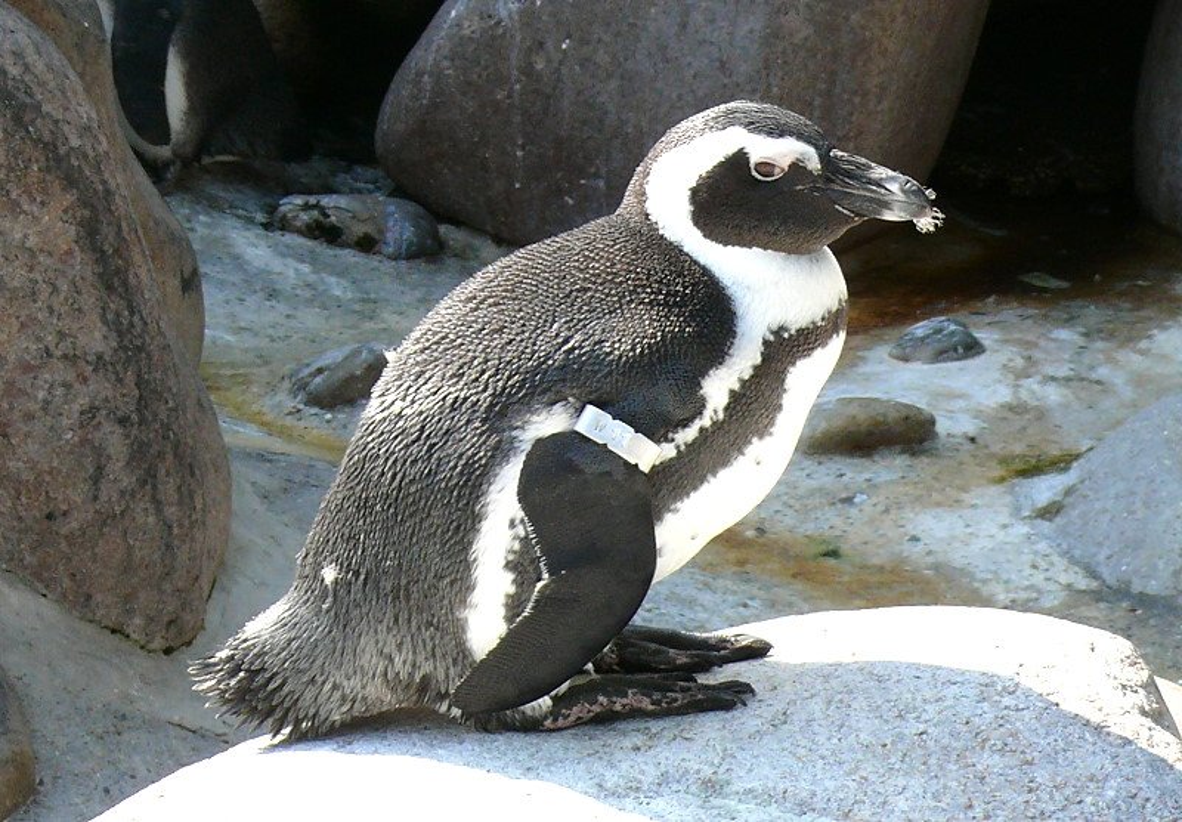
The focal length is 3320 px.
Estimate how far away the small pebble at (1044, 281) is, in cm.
1182.8
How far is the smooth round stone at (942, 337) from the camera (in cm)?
1031.2
